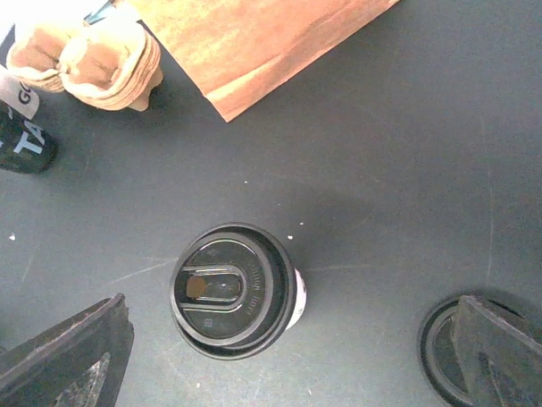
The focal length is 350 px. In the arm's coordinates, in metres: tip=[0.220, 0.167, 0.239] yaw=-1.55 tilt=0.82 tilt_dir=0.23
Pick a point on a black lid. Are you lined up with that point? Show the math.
Black lid: pixel (233, 284)
Going straight down, the gripper lands at: (350, 317)
Error right in the picture ≈ -0.065 m
Error up in the picture ≈ 0.019 m
Picture right, in the arm's axes = (cos(yaw), sin(yaw)) = (cos(-1.55), sin(-1.55)) = (0.021, -1.000)
Picture up, in the arm's axes = (-sin(yaw), cos(yaw)) = (1.000, 0.021)
Move = error right × picture right + error up × picture up = -0.065 × (0.021, -1.000) + 0.019 × (1.000, 0.021) = (0.018, 0.065) m
Goal = tip + move = (0.220, 0.167) + (0.018, 0.065) = (0.238, 0.232) m
Distance to move = √(0.018² + 0.065²) = 0.067 m
Lined up (within 0.02 m)? 0.067 ≥ 0.02, so no
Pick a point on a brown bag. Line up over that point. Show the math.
Brown bag: pixel (241, 35)
Going straight down, the gripper lands at: (350, 317)
Error right in the picture ≈ -0.074 m
Error up in the picture ≈ 0.238 m
Picture right, in the arm's axes = (cos(yaw), sin(yaw)) = (cos(-1.55), sin(-1.55)) = (0.021, -1.000)
Picture up, in the arm's axes = (-sin(yaw), cos(yaw)) = (1.000, 0.021)
Move = error right × picture right + error up × picture up = -0.074 × (0.021, -1.000) + 0.238 × (1.000, 0.021) = (0.236, 0.079) m
Goal = tip + move = (0.220, 0.167) + (0.236, 0.079) = (0.456, 0.246) m
Distance to move = √(0.236² + 0.079²) = 0.249 m
Lined up before moving (within 0.02 m)? 0.249 ≥ 0.02, so no
